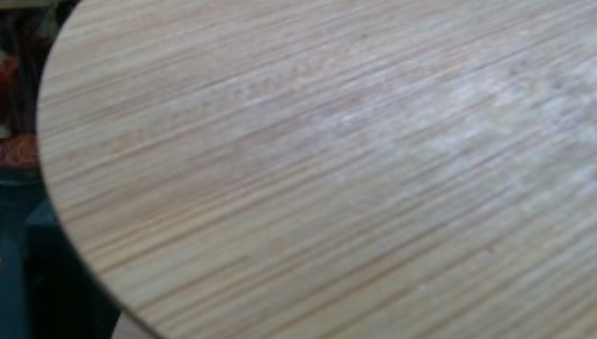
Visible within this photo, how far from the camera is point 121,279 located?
0.05 m

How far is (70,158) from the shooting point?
57 millimetres

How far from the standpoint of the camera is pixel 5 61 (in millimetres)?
137

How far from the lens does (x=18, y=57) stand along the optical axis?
138mm
